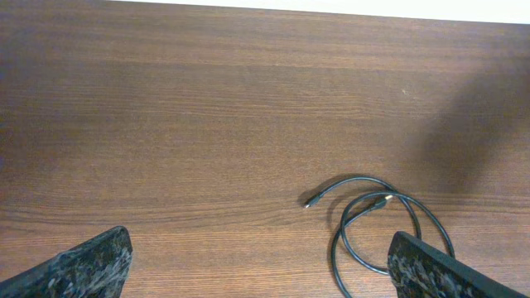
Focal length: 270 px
| the small plug at (x=313, y=199) camera range | 38.2cm |
| hand lateral shift for the small plug at (x=313, y=199) | 6.8cm right |
